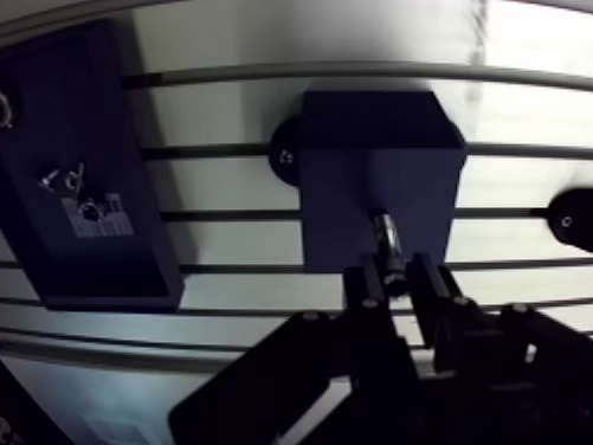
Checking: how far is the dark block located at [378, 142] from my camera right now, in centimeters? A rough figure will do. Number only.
20

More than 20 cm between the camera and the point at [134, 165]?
yes

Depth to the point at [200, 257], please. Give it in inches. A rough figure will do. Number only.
13

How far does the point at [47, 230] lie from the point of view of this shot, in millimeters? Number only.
317

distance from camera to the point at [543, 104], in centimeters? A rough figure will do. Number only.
24

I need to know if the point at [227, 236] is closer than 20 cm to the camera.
no

